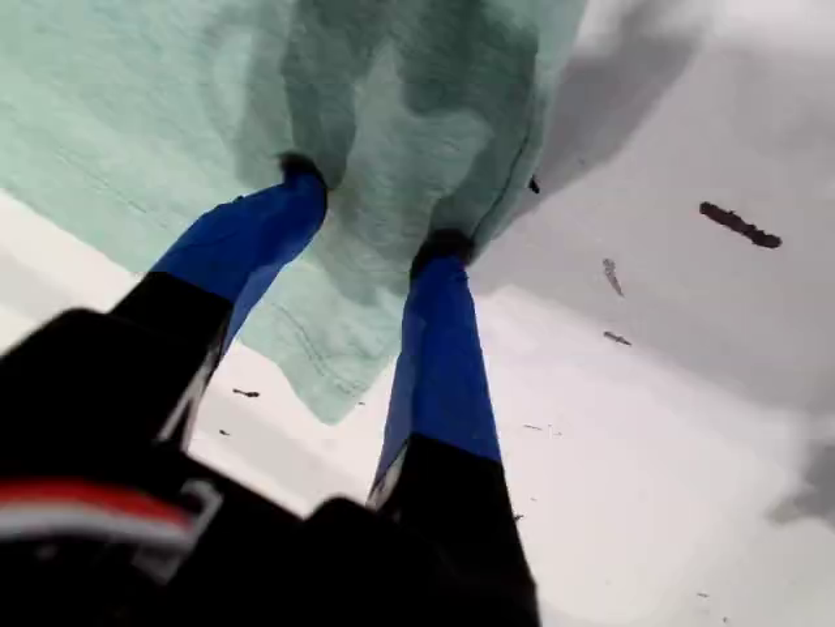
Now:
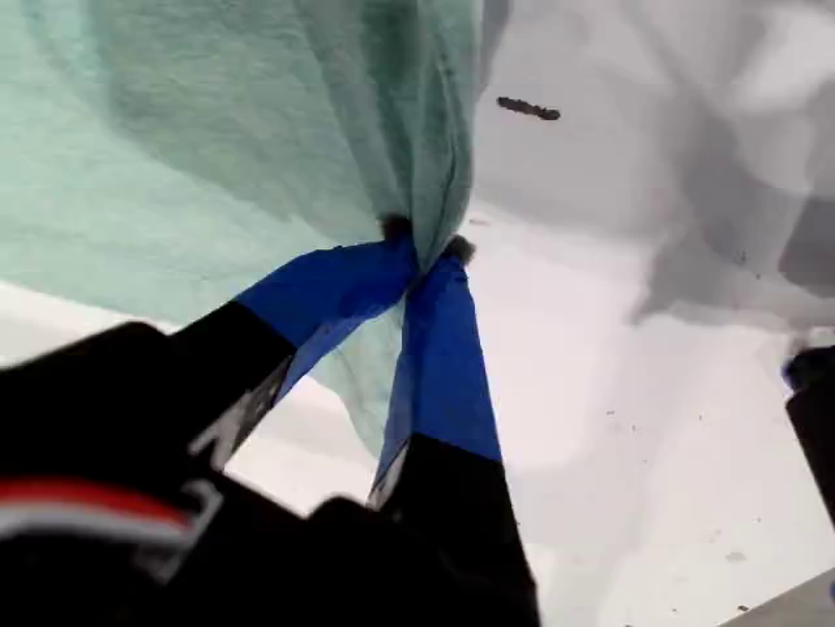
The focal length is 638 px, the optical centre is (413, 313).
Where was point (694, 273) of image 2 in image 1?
out of view
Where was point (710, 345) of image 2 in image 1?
out of view
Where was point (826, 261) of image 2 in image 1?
out of view
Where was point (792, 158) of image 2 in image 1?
out of view
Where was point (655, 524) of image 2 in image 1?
out of view
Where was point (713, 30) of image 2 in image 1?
out of view
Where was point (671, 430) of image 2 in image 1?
out of view
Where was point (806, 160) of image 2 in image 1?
out of view
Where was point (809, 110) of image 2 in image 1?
out of view
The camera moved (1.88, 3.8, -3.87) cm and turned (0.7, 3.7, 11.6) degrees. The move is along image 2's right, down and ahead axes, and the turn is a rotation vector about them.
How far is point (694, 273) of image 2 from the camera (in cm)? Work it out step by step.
Match in image 1: out of view, so can't triangulate
Depth: about 20.7 cm
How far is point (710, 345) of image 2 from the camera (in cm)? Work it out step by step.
Match in image 1: out of view, so can't triangulate
Depth: about 22.5 cm
